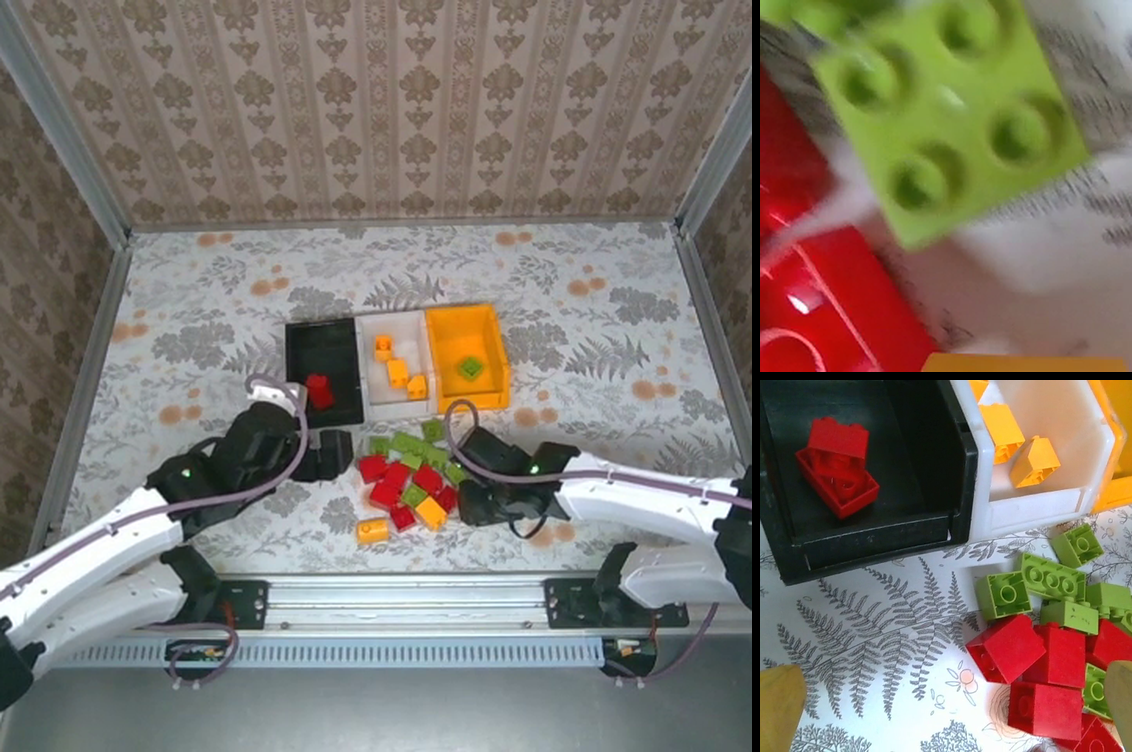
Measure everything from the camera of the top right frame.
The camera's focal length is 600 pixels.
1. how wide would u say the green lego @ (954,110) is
Around 3.1 centimeters
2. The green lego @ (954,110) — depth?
Around 8.5 centimeters
